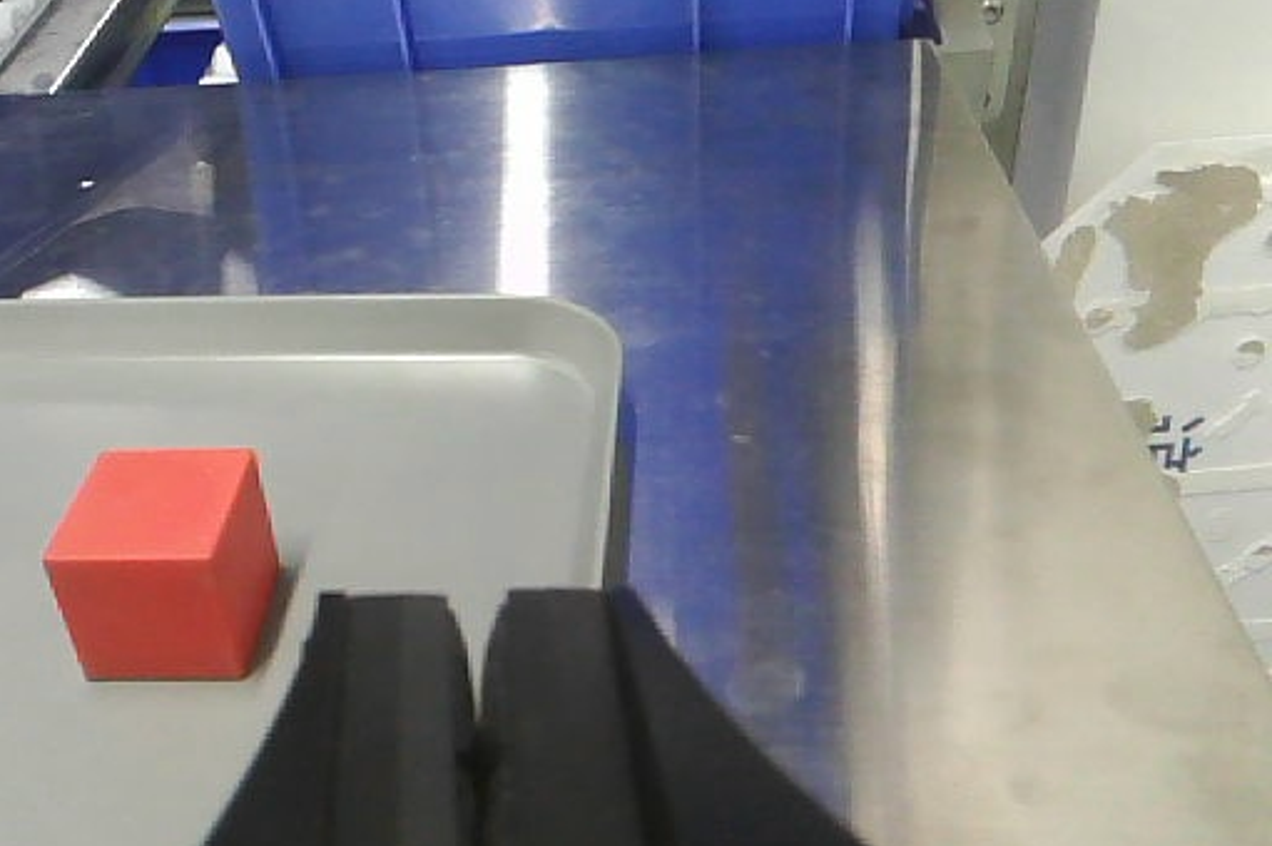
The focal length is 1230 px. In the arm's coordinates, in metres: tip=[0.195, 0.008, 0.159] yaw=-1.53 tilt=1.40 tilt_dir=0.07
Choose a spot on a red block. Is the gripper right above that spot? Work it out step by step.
Red block: pixel (165, 566)
Where the gripper would land: (478, 645)
Error right in the image ≈ -0.073 m
Error up in the image ≈ 0.100 m
Image right, in the arm's axes = (cos(yaw), sin(yaw)) = (cos(-1.53), sin(-1.53)) = (0.041, -0.999)
Image up, in the arm's axes = (-sin(yaw), cos(yaw)) = (0.999, 0.041)
Move = error right × image right + error up × image up = -0.073 × (0.041, -0.999) + 0.100 × (0.999, 0.041) = (0.097, 0.077) m
Target = tip + move = (0.195, 0.008) + (0.097, 0.077) = (0.292, 0.085) m
Distance to move = √(0.097² + 0.077²) = 0.124 m
Lined up (within 0.02 m)? 0.124 ≥ 0.02, so no
